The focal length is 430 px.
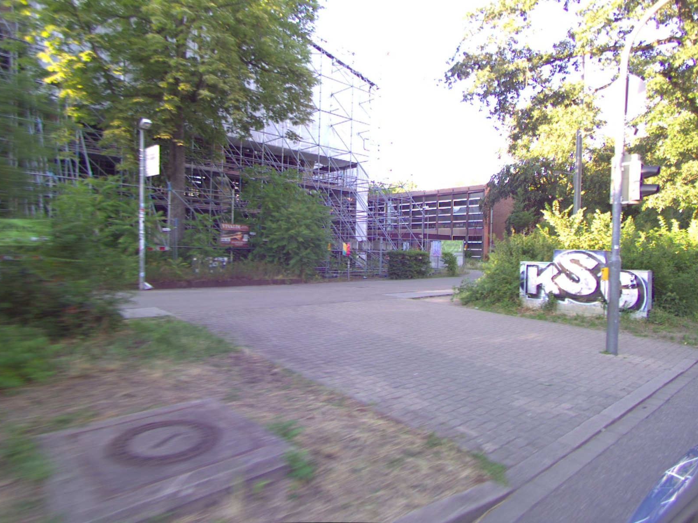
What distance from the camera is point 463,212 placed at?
48.5 m

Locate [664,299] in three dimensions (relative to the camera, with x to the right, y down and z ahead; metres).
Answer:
(6.77, 0.78, 9.62)

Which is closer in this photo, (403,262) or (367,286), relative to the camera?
(367,286)

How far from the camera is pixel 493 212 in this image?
46.1 m

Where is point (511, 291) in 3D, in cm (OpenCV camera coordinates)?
(410, 73, 1114)

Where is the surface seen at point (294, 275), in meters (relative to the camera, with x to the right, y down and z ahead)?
(-2.04, 0.50, 16.06)

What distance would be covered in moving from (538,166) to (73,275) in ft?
124

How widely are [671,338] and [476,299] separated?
14.5 feet

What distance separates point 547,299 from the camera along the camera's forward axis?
10702mm

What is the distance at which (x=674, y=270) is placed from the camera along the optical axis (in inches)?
372

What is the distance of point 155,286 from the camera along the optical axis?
40.7 feet

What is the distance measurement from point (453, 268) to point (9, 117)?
21.1m

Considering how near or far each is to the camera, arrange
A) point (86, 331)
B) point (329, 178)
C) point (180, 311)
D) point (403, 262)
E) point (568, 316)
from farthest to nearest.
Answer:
point (329, 178), point (403, 262), point (568, 316), point (180, 311), point (86, 331)

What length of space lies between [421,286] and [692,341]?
8.49 m

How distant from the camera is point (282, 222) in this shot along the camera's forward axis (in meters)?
16.2

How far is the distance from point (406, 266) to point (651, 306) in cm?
1175

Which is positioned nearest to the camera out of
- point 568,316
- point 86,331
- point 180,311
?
point 86,331

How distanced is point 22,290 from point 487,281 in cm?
1048

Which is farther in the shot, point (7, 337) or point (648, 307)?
point (648, 307)

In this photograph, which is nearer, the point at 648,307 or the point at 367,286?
the point at 648,307

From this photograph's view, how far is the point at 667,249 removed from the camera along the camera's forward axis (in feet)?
31.3

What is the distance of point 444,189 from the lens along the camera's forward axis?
5040 cm

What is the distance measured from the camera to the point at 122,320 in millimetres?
7179
